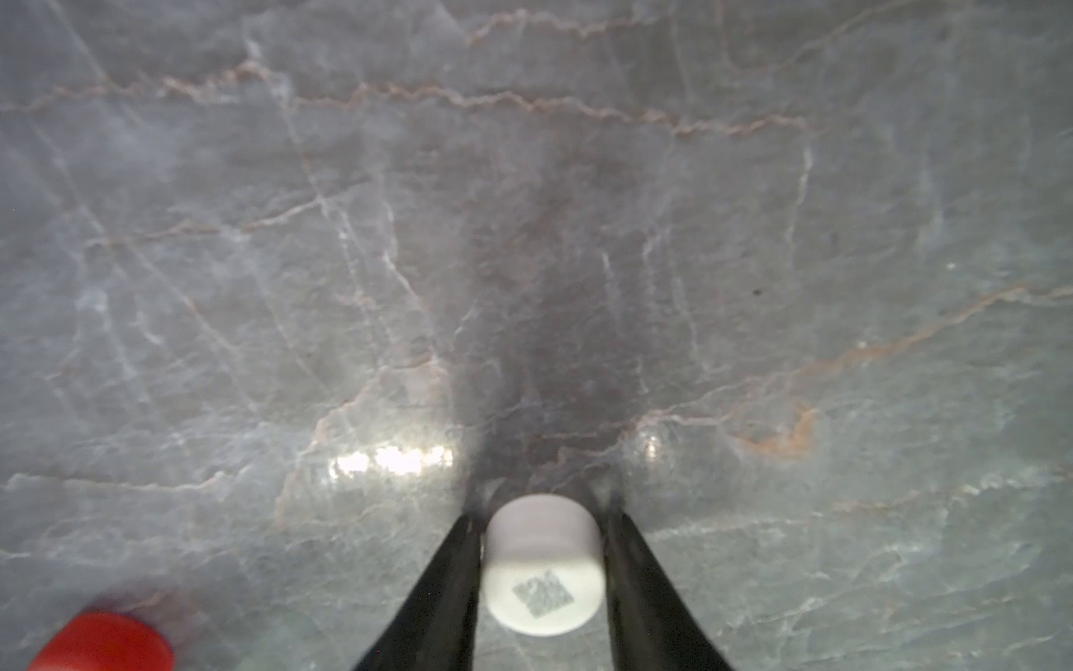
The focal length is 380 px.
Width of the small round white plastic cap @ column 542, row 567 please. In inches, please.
Roughly 1.1 inches
